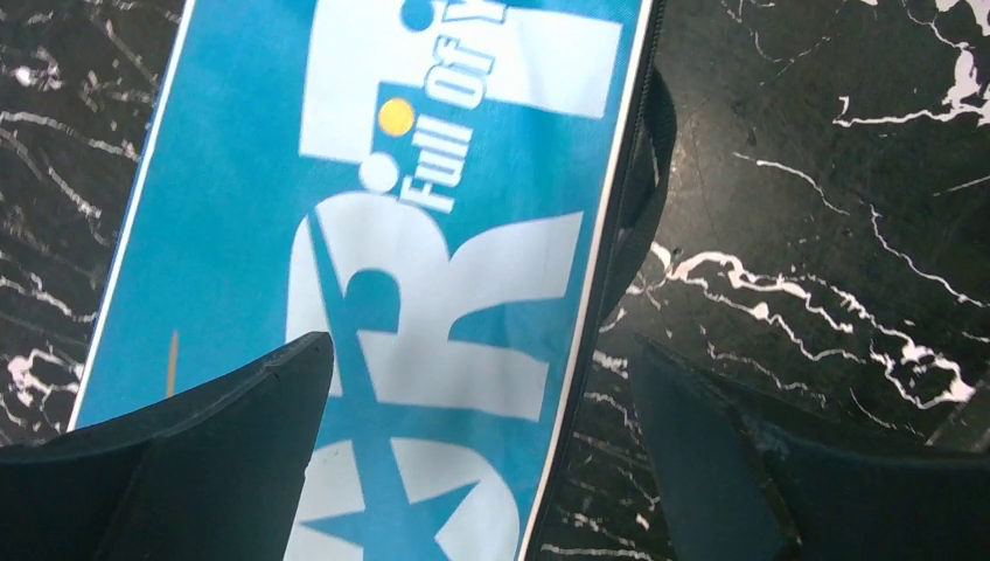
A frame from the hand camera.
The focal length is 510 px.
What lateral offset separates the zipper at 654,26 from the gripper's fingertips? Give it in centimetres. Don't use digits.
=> right five centimetres
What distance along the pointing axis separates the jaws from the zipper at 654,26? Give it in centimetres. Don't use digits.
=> eight centimetres
